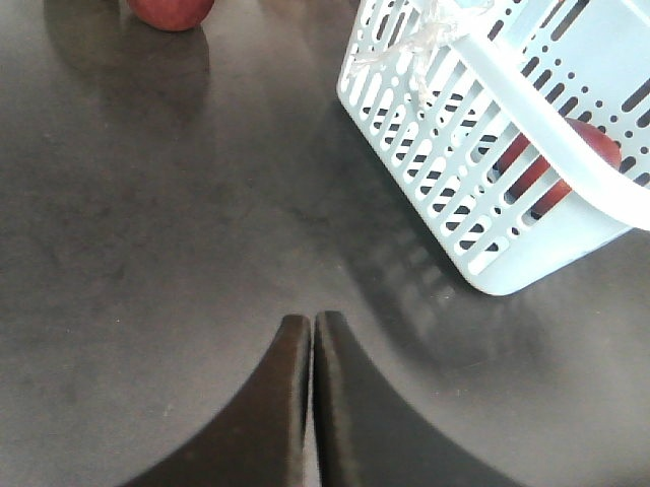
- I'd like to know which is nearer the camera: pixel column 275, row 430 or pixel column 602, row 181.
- pixel column 275, row 430
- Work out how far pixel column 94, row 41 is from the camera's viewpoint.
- 0.402 m
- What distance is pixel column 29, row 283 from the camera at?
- 0.286 m
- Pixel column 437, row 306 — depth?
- 0.348 m
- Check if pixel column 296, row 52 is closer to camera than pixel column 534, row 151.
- no
